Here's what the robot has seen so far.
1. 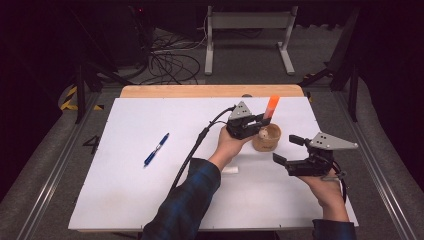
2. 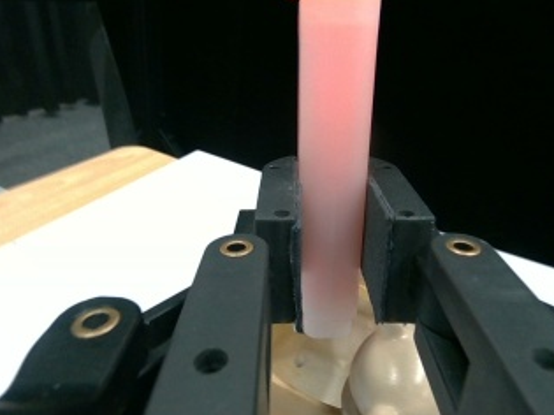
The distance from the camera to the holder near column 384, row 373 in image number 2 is 9.1 cm.
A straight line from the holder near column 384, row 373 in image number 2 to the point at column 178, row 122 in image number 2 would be 108.0 cm long.
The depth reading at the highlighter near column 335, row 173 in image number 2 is 9.1 cm.
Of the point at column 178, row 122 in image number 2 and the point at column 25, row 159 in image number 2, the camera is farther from the point at column 25, row 159 in image number 2.
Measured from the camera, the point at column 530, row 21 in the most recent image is 42.4 cm away.
